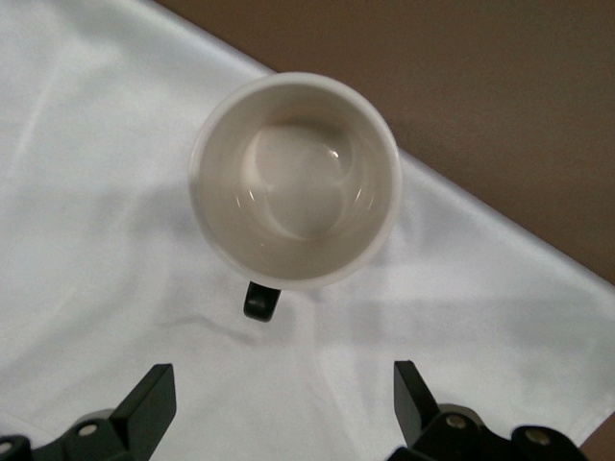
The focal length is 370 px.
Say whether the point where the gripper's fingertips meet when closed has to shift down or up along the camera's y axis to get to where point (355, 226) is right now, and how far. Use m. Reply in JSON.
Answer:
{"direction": "up", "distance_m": 0.064}

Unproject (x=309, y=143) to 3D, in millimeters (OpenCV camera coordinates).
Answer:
(0, -56, 237)

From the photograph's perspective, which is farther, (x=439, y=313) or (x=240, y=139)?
(x=439, y=313)

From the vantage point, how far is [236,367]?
26.6cm

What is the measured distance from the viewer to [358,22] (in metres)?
0.229

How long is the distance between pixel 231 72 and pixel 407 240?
0.512 ft

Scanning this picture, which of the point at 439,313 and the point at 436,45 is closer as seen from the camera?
the point at 436,45

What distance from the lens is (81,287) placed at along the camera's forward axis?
0.261 m

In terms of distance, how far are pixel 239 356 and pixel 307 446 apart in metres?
0.085

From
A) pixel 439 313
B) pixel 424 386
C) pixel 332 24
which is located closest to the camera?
pixel 424 386

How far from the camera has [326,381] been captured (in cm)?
26.5

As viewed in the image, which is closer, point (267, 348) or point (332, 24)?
point (332, 24)

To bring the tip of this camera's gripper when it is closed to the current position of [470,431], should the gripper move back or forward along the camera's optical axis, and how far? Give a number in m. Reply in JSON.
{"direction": "back", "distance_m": 0.064}

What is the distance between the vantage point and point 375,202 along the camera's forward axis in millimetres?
235

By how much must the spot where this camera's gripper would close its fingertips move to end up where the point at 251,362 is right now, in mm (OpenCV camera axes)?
(-31, 34, 101)

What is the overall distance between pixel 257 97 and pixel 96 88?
109 millimetres

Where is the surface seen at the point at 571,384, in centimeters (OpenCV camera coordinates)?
(18.5, 10.8, 26.0)

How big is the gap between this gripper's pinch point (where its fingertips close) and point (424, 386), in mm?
63

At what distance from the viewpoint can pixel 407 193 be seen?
24.1cm

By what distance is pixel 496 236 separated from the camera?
244 mm

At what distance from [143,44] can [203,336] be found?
0.197m

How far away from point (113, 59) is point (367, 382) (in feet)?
0.900

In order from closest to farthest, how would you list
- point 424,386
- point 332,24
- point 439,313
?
1. point 424,386
2. point 332,24
3. point 439,313

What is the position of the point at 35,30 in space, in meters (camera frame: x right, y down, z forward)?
(-0.173, -0.127, 0.232)

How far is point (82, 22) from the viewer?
0.753ft

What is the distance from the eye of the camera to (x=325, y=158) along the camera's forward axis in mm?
239

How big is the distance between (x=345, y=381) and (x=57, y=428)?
219 millimetres
